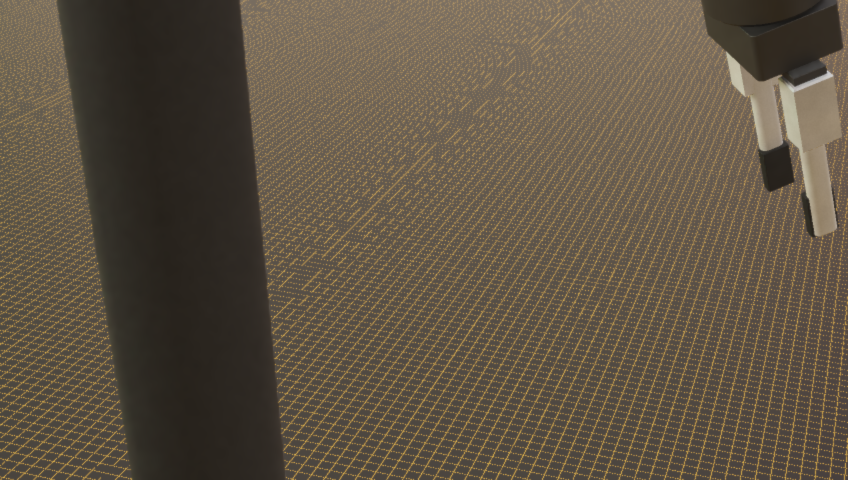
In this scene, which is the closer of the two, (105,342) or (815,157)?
(815,157)

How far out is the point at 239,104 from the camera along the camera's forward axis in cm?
48.8

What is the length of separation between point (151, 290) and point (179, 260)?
16mm

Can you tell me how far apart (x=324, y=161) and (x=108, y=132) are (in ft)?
4.475

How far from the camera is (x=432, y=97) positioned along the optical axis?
83.51 inches

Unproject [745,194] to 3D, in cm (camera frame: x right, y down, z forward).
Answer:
(40.3, -5.7, 179.8)

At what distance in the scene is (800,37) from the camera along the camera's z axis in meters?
0.806

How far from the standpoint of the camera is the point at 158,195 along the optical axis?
48.2 cm

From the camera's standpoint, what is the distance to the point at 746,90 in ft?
2.935

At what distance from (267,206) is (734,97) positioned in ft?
2.802

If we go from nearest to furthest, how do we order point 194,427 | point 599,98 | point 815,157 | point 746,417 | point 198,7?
point 198,7
point 194,427
point 815,157
point 746,417
point 599,98

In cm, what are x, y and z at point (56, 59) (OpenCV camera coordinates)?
(-56.6, -27.8, 221.3)

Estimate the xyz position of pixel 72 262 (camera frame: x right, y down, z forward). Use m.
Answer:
(-0.369, 0.024, 1.508)

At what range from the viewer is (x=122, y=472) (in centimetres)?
113.6

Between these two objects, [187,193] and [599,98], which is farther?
[599,98]

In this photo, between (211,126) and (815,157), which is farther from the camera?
(815,157)

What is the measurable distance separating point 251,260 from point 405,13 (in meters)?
2.125

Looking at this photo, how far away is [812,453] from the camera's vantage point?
1215mm

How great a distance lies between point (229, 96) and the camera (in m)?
0.480

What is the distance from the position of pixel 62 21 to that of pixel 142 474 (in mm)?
177

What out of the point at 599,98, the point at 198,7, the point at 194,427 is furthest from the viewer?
the point at 599,98

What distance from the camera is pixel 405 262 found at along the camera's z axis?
5.083 feet

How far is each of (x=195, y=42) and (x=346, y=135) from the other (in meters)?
1.478
